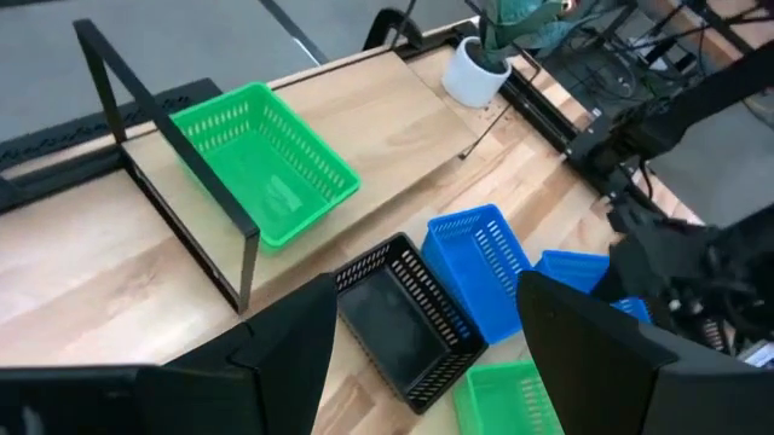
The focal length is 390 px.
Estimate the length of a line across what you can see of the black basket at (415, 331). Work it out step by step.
Real span ≈ 15.9 cm
Opposite edges: (357, 258), (453, 382)
Span in pixels = sqrt((453 - 357)^2 + (382 - 258)^2) = 157 px
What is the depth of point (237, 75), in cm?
164.1
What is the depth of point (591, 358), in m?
0.073
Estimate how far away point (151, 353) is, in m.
0.346
